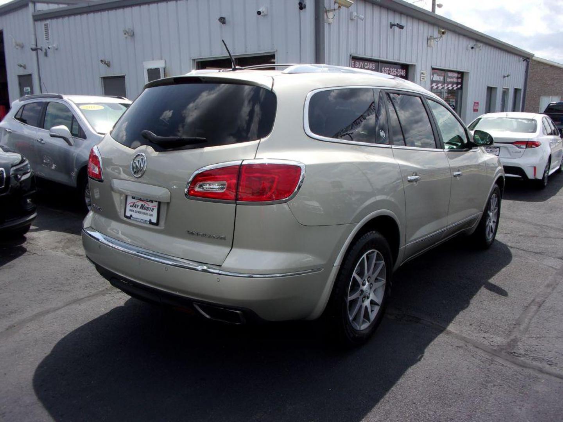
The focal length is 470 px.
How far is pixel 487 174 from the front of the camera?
4.93 meters

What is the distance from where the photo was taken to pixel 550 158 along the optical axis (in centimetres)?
953

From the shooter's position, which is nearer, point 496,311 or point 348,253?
point 348,253

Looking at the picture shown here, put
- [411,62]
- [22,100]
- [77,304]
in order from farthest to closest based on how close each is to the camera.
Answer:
[411,62], [22,100], [77,304]

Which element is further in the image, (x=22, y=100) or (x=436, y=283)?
(x=22, y=100)

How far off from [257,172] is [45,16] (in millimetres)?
14383

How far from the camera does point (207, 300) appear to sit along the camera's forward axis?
2.50 metres

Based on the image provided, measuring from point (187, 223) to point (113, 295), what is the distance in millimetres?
1821

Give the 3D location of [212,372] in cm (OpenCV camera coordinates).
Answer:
(-43, 101, 292)

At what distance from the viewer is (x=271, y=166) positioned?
2479 mm

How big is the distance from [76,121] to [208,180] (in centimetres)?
503

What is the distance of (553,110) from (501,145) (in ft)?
45.8

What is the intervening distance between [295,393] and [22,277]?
3.05 m

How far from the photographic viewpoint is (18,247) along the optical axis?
5293 mm

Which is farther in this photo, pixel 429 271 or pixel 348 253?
pixel 429 271

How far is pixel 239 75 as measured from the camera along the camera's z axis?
2859mm

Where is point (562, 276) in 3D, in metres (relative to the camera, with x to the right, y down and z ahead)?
(2.83, 0.66, 4.72)

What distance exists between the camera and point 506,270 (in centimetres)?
488

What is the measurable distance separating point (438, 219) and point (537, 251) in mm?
2297

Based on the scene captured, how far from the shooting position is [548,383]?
2.86 metres

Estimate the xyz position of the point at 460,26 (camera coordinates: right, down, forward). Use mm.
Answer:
(6076, -6262, 15898)

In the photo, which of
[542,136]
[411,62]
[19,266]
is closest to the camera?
[19,266]

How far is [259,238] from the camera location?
2451 millimetres
